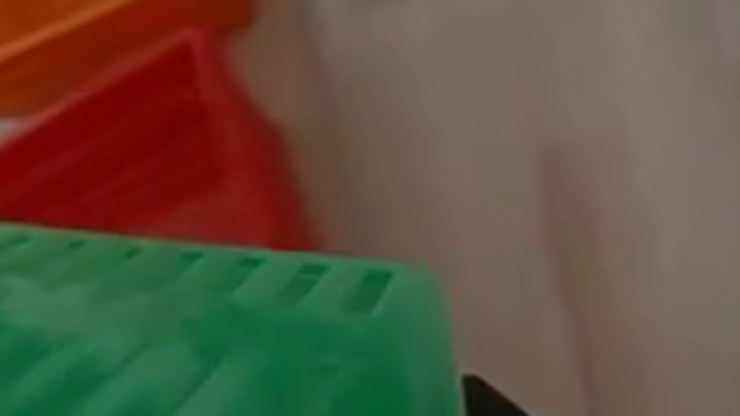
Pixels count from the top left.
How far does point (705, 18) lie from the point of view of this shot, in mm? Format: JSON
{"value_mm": 425}

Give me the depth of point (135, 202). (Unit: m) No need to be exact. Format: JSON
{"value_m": 0.37}

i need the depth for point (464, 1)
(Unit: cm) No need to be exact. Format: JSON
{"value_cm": 47}

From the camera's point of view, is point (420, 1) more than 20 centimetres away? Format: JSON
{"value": true}

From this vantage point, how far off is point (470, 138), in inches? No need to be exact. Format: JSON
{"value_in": 18}

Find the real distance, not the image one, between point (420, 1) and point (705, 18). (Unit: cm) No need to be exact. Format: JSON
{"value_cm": 14}

